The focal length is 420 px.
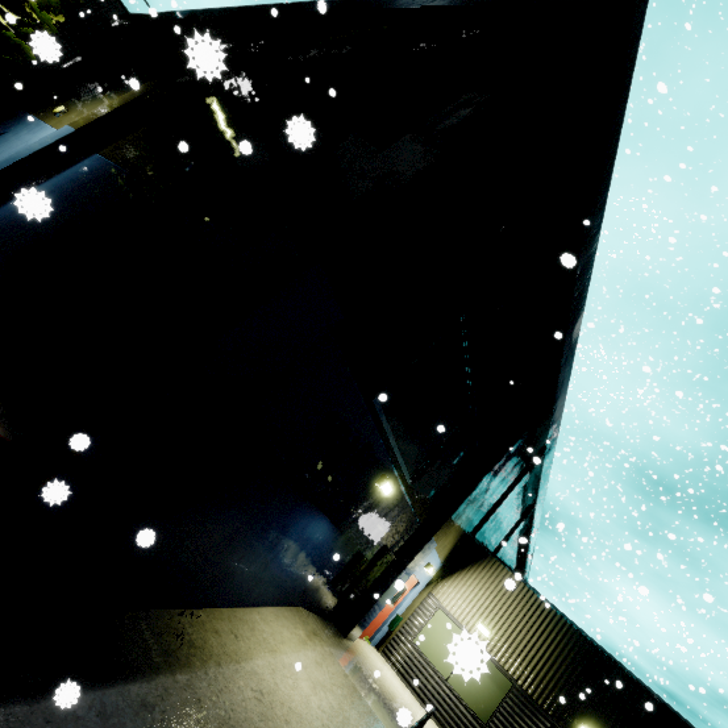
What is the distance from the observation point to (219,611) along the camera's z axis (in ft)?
23.9

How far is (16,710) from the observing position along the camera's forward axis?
12.8ft

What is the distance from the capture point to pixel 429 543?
12.2 m

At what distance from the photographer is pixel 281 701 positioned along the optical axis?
6465 millimetres

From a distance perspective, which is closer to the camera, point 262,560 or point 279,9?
point 262,560

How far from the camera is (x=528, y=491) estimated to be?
18047 mm

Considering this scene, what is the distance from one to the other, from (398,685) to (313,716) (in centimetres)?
723

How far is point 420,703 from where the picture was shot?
13136mm

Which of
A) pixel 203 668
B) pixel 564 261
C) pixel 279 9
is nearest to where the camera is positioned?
pixel 564 261

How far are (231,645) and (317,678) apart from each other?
1.98 m

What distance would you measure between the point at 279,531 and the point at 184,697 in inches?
103

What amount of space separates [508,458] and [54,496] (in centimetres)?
1287

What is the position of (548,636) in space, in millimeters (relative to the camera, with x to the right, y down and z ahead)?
(5897, 8702, 13357)

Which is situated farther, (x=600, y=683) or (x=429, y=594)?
(x=429, y=594)

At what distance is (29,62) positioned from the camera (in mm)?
18935

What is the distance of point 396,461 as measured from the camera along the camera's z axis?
30.7 feet

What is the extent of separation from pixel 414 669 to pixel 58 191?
16.8m

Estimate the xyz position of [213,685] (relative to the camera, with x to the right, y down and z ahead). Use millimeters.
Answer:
(-2056, 4432, 5801)

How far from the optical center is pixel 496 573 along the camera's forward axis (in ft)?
48.6

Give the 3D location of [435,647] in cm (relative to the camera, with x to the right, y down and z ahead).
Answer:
(240, 948, 1404)

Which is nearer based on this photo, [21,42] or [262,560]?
[262,560]

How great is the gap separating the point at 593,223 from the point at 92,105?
15.6m

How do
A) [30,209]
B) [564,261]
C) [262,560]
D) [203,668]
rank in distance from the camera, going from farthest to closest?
[262,560], [203,668], [564,261], [30,209]
